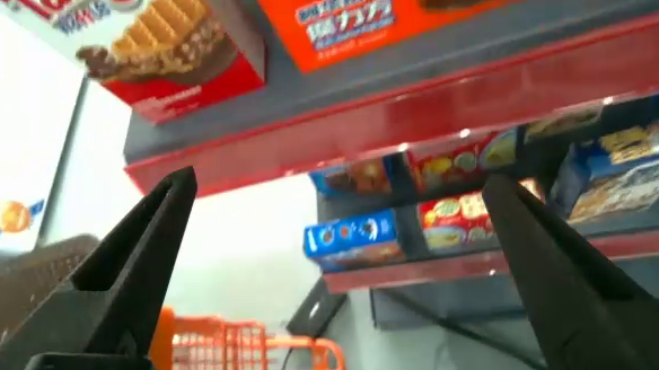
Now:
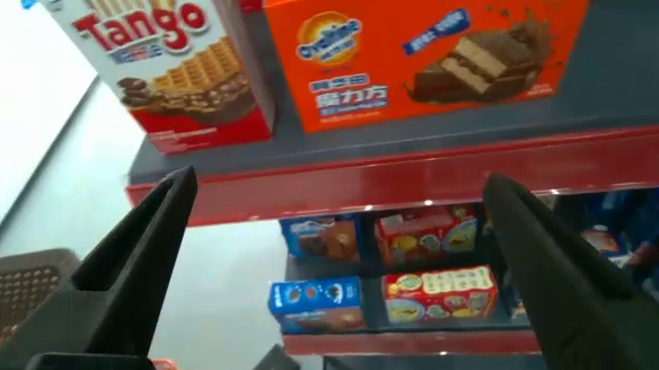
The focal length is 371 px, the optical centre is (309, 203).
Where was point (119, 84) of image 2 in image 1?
[77, 56]
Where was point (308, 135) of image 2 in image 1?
[307, 76]
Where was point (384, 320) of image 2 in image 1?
[424, 249]
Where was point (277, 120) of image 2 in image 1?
[267, 63]
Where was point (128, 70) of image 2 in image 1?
[80, 39]
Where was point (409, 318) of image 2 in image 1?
[450, 244]
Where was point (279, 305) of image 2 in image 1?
[314, 248]
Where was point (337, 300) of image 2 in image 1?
[373, 236]
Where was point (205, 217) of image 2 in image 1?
[215, 184]
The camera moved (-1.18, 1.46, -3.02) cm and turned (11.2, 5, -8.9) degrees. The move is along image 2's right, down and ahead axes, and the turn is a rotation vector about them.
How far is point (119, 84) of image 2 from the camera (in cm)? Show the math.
Match in image 1: (77, 56)
Lens distortion: small
Without the rotation = (77, 56) rotated by (-11.2, -5, 8.9) degrees = (67, 93)
Shift in x = 67 - 119 = -52 px
Pixels from centre = 67 - 309 = -242 px
Depth = (focal length * move right - pixels from centre * move ahead) / shift = (371 * (-1.18) - (-242) * (-3.02)) / (-52) = (-437.78 - 730.84) / (-52) = -1168.62 / (-52) = 22.5 cm
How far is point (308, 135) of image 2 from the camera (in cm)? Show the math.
Match in image 1: (307, 76)
Lens distortion: small
Without the rotation = (307, 76) rotated by (-11.2, -5, 8.9) degrees = (289, 151)
Shift in x = 289 - 308 = -19 px
Pixels from centre = 289 - 309 = -20 px
Depth = (focal length * move right - pixels from centre * move ahead) / shift = (371 * (-1.18) - (-20) * (-3.02)) / (-19) = (-437.78 - 60.4) / (-19) = -498.18 / (-19) = 26.2 cm
